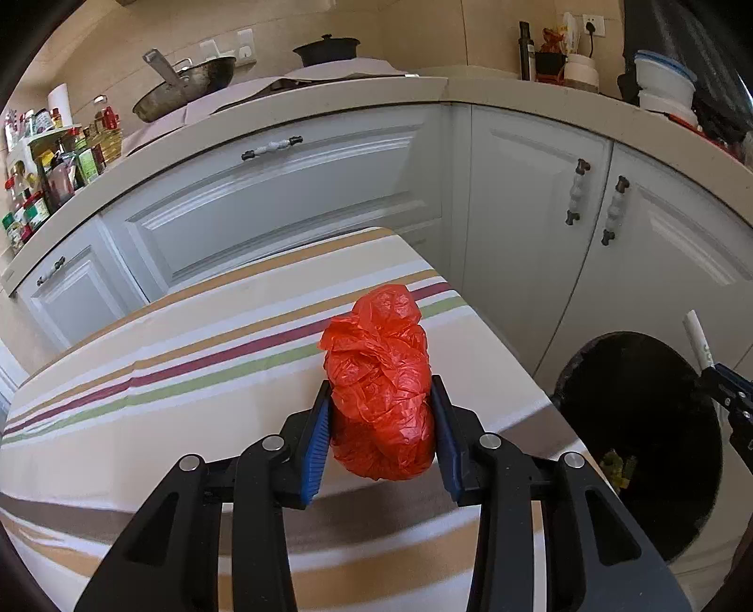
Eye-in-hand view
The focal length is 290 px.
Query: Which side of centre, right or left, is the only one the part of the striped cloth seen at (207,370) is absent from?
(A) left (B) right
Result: B
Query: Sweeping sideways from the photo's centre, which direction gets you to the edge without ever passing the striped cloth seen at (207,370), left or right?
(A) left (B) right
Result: B
